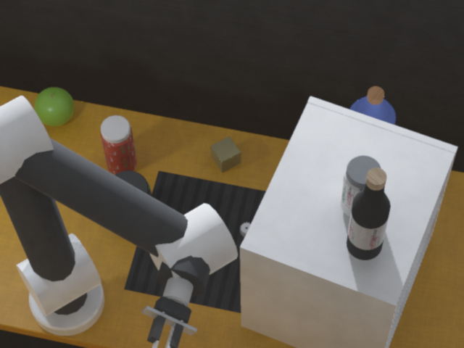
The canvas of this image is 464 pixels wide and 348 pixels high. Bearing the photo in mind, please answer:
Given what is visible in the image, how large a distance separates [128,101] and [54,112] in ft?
1.954

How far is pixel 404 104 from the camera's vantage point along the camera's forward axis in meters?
2.820

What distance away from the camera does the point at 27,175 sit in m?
1.939

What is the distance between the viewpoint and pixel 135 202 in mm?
1991

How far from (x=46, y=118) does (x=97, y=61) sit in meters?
0.476

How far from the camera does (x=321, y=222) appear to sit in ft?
6.749

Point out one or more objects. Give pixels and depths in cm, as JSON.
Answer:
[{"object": "bottle", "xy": [369, 217], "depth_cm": 189.6}]

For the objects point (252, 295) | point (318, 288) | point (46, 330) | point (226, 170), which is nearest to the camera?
point (318, 288)

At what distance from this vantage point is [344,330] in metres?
2.149

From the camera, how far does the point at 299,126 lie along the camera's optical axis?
2.151m

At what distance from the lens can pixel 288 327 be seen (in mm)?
2243

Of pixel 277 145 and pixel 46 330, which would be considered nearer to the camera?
pixel 46 330

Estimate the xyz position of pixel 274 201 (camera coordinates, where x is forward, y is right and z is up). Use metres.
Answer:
(2.079, 0.072, -0.046)

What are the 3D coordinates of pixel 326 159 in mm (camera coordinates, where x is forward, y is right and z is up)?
(2118, 164, 26)

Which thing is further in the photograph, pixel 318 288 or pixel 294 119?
pixel 294 119

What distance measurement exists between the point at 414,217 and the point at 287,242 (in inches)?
8.64

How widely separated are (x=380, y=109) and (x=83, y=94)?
1087 mm

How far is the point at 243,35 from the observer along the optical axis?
2.726 m
